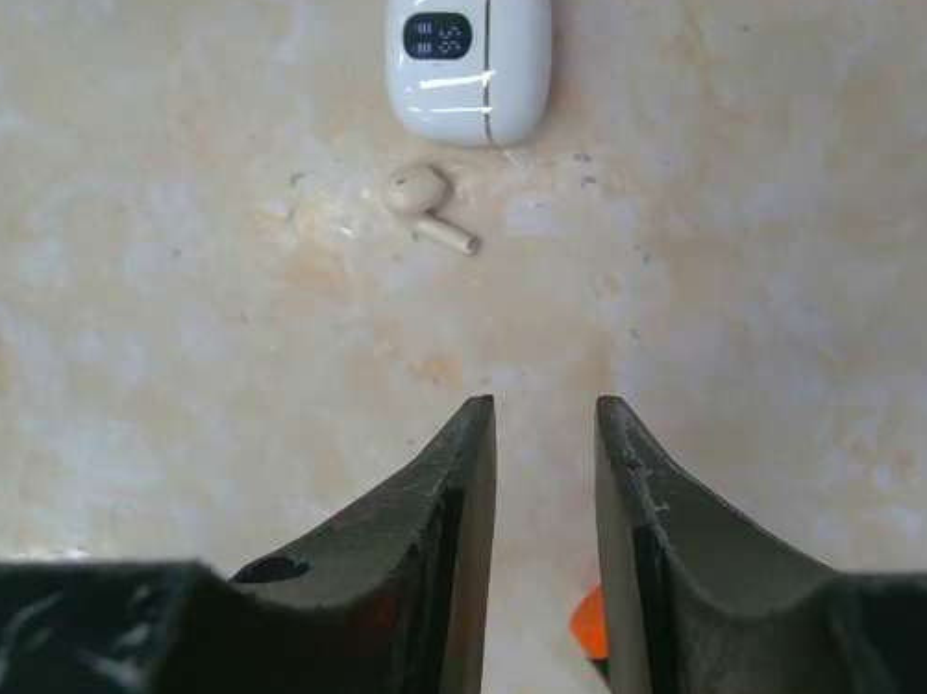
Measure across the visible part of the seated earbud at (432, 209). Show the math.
Actual span ≈ 3.2 cm
Opposite edges: (394, 171), (474, 251)
Apparent span = sqrt((474 - 394)^2 + (251 - 171)^2) = 113 px
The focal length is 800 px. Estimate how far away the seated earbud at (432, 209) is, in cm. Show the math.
Distance = focal length * actual span / apparent span = 800 * 3.2 / 113 = 22.7 cm
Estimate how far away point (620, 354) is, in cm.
23.9
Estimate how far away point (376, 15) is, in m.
0.23
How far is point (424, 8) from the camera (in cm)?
21.1
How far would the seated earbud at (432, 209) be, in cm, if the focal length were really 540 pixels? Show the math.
Distance = focal length * actual span / apparent span = 540 * 3.2 / 113 = 15.3 cm
